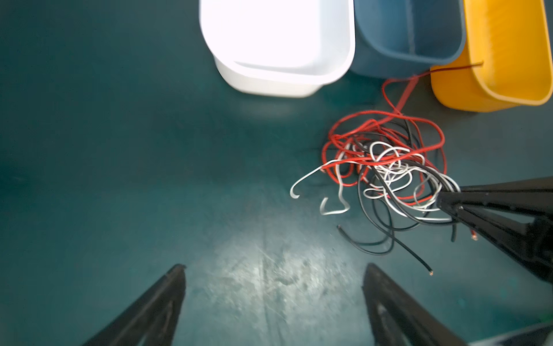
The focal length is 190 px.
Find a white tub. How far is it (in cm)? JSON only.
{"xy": [281, 46], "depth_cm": 26.6}
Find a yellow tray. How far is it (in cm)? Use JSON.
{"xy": [502, 23], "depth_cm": 33.9}
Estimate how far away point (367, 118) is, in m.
0.29
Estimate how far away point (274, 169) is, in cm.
25.0
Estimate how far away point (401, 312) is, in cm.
6.8
